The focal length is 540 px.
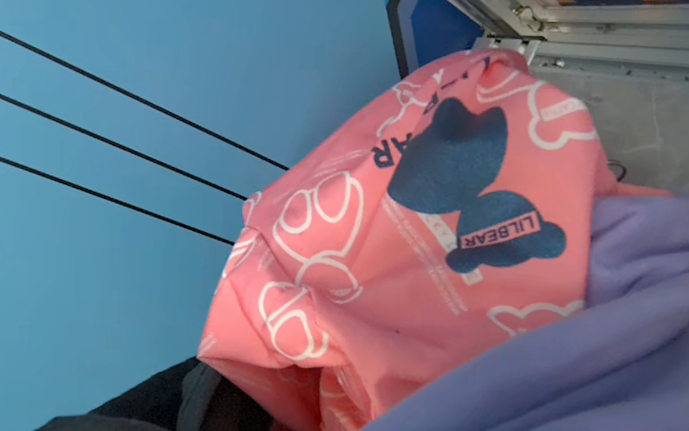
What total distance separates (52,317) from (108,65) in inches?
7.20

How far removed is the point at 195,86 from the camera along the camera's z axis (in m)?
0.397

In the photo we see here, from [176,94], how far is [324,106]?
12.6 cm

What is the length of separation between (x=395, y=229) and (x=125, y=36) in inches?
9.91

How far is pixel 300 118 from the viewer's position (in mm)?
450

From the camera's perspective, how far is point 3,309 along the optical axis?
365 millimetres

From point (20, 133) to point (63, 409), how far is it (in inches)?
8.35

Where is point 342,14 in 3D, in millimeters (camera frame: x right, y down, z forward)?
(-5, -150, 443)

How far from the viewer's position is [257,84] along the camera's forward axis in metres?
0.422

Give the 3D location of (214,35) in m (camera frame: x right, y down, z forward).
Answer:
(-0.098, -0.123, 0.394)

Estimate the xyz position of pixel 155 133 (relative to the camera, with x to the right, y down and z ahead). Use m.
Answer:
(-0.143, -0.057, 0.390)

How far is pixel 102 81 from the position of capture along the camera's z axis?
1.193ft

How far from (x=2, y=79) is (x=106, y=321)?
18.3cm

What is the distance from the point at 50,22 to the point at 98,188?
108 millimetres

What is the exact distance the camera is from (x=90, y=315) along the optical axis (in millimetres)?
400

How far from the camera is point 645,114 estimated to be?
0.355 m

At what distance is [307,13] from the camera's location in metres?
0.427

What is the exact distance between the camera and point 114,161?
0.381m
